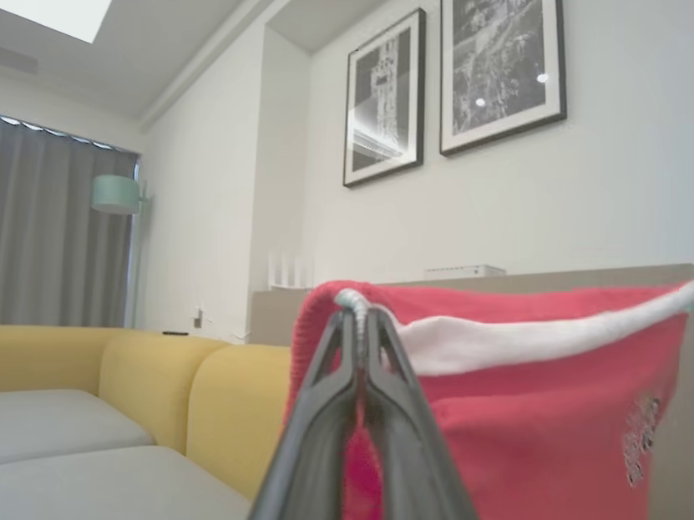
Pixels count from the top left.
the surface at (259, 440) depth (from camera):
102 cm
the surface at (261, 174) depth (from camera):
188 cm
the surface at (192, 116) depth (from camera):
259 cm
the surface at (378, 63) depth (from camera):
171 cm
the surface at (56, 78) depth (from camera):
288 cm
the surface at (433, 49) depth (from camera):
154 cm
